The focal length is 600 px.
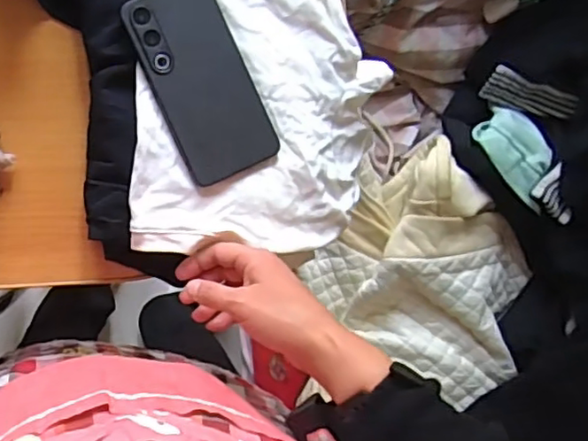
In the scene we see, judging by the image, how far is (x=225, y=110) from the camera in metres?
0.493

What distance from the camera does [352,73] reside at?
554 mm

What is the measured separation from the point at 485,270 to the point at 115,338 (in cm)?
78.2

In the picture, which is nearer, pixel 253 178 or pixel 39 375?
pixel 39 375

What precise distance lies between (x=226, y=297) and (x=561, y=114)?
0.544m

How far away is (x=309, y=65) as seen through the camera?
521mm

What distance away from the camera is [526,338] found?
3.003 ft

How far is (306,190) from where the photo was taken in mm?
527

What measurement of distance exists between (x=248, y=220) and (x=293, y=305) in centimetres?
9.6

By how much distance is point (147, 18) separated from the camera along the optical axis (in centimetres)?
46.2

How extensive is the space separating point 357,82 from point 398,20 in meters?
0.315

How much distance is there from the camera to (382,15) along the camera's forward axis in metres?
0.798

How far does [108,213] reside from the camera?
49.6 centimetres

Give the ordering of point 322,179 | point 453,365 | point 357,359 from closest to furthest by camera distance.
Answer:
point 357,359, point 322,179, point 453,365

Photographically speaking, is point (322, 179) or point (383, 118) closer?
point (322, 179)

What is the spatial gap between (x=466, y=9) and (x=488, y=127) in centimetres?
16.2

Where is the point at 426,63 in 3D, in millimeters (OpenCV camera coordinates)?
(172, -215, 871)

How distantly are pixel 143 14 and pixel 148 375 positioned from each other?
0.282 meters

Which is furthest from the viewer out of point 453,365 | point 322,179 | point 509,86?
point 453,365

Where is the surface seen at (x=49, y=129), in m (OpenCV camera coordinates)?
(-0.216, -0.081, 0.501)

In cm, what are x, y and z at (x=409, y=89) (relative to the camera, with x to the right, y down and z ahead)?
(15.7, -18.7, 90.5)

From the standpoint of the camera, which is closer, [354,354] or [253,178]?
[354,354]

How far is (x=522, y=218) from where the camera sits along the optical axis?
85.5 cm
